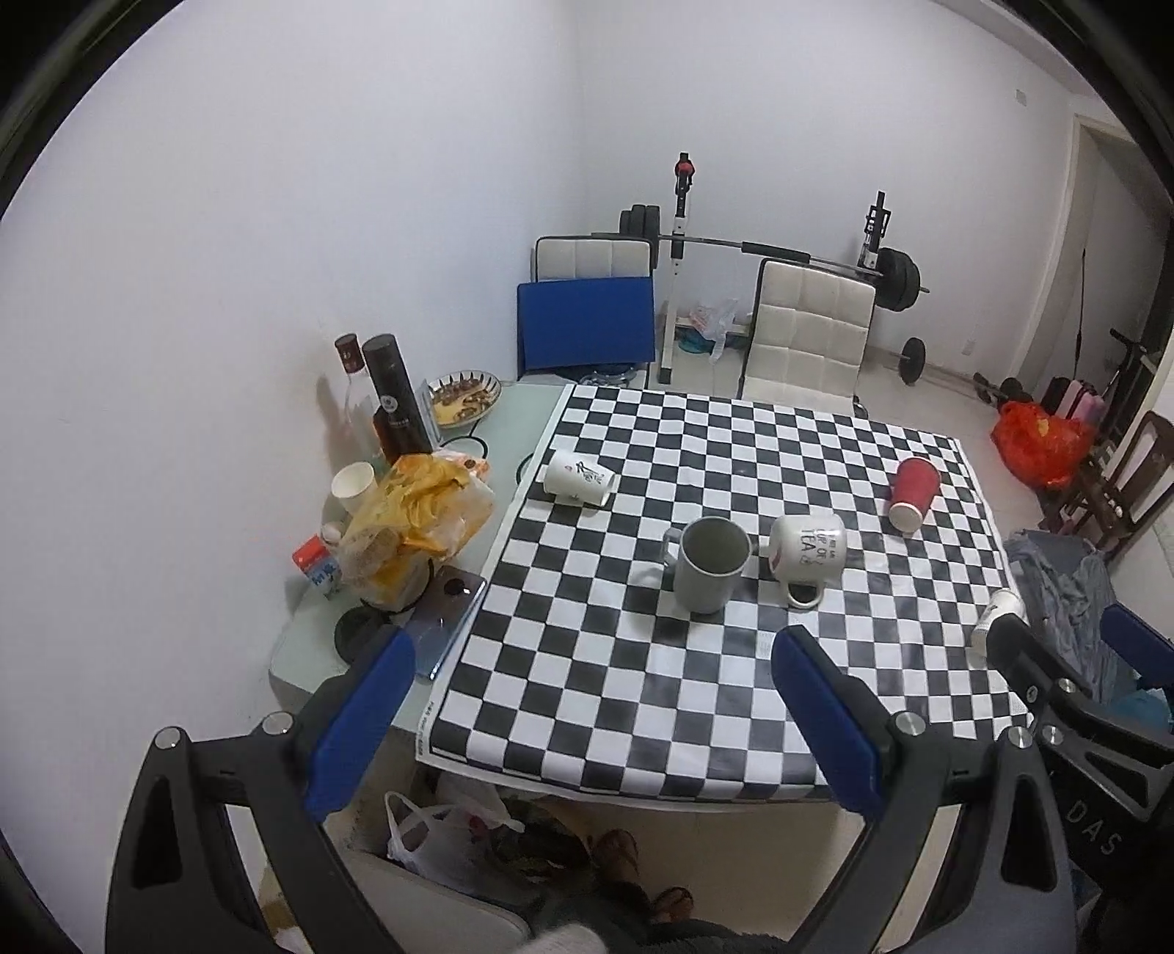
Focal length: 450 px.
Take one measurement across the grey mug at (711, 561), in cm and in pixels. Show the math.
Real size ≈ 11.0 cm
Edge pixels: (697, 519), (725, 604)
Size in the image = sqrt((725 - 697)^2 + (604 - 519)^2) = 89 px
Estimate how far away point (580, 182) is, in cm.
183.3
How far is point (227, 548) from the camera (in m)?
0.438
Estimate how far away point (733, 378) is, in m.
2.221
